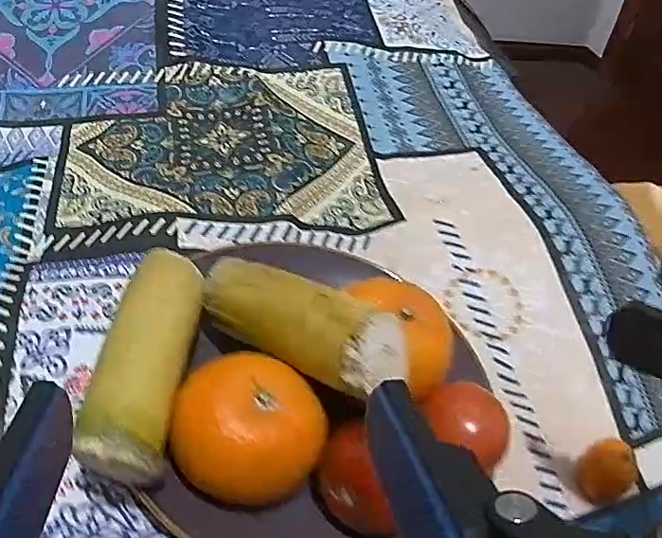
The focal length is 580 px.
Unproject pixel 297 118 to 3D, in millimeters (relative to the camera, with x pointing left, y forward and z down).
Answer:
(25, 455, -120)

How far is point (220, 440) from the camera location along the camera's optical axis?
0.21m

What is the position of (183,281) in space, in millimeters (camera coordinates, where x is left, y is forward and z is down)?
(67, 259, 6)

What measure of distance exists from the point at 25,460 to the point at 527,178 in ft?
1.37

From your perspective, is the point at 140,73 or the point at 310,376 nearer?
the point at 310,376

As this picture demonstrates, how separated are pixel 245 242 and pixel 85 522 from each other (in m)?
0.19

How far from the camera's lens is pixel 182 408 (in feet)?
0.72

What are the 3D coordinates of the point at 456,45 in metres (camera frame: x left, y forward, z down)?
(-0.140, 0.575, -0.231)

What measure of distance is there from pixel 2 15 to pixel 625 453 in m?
0.57

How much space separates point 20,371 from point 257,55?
1.152ft

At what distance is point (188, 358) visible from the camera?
0.24m

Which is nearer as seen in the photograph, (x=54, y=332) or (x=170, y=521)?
(x=170, y=521)

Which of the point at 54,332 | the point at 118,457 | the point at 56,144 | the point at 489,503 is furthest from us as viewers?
the point at 56,144

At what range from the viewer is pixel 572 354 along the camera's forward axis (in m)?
0.34

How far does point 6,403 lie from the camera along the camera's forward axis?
0.24 meters

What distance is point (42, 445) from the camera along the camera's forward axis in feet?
0.30

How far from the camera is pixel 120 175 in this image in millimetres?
381

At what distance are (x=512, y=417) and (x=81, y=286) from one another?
9.68 inches

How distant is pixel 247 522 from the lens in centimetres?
22.6

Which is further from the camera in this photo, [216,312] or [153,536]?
[216,312]

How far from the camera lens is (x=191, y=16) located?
476mm

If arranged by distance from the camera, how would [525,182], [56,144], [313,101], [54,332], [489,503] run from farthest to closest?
[313,101] > [525,182] > [56,144] > [54,332] > [489,503]

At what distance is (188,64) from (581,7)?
208.3cm
